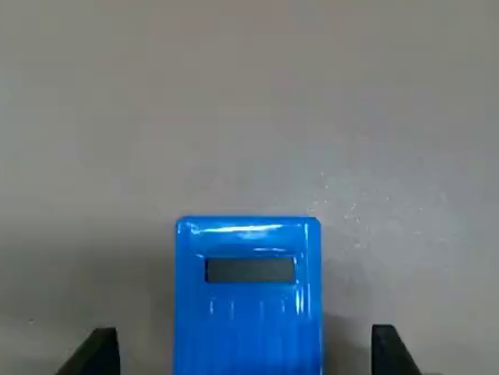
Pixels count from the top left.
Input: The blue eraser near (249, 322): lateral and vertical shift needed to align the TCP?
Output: right by 0 cm, up by 1 cm
